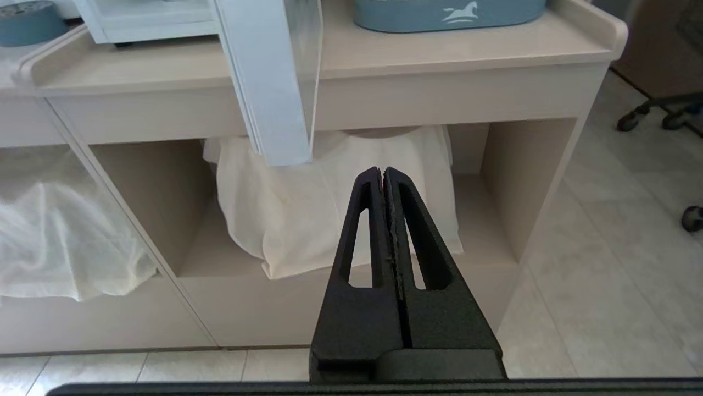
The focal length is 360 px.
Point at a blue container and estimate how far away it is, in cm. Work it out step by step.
Position in the image: (374, 17)
Edges: (355, 16), (539, 16)
Size in the image = 539 - 355 = 184 px
Physical size ≈ 31.0 cm
Depth = focal length · physical size / size in the image = 360 · 31.0 / 184 = 60.7 cm
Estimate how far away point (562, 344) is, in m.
1.119
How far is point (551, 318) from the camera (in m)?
1.180
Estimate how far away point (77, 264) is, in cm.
85.6
